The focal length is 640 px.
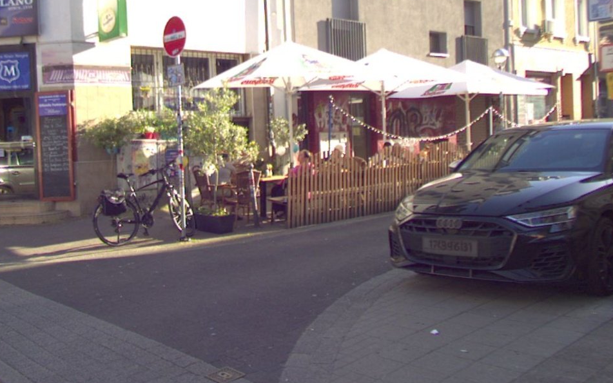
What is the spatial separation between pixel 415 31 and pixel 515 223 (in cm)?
1546

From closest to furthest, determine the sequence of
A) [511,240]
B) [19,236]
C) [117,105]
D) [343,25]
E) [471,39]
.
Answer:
[511,240]
[19,236]
[117,105]
[343,25]
[471,39]

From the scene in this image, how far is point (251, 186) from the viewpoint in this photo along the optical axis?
1051cm

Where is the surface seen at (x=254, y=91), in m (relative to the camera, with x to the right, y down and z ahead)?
(-1.24, -2.31, 15.08)

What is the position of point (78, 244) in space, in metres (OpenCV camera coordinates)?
(-3.29, 0.76, 9.02)

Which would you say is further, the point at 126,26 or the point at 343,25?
the point at 343,25

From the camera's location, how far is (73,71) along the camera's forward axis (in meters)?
11.7

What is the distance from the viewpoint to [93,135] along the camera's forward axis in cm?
1194

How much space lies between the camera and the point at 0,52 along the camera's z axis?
11639 millimetres

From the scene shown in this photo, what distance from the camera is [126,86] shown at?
1246 centimetres

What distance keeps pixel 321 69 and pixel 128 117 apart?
3.81 meters

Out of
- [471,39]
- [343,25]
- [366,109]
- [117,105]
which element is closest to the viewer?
[117,105]

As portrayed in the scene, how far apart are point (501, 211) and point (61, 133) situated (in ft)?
29.2

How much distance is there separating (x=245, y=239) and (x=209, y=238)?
0.56 m

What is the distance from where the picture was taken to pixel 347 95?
57.8 feet

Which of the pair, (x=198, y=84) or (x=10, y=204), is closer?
(x=10, y=204)

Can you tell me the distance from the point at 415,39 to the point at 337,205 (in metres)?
9.98

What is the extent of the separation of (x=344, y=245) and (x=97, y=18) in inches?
280

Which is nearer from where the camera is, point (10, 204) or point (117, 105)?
point (10, 204)

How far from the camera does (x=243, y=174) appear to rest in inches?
409

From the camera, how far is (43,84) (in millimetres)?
11641

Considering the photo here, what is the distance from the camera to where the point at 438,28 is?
20603 mm

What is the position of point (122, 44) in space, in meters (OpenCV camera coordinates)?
(-3.69, -2.86, 12.41)
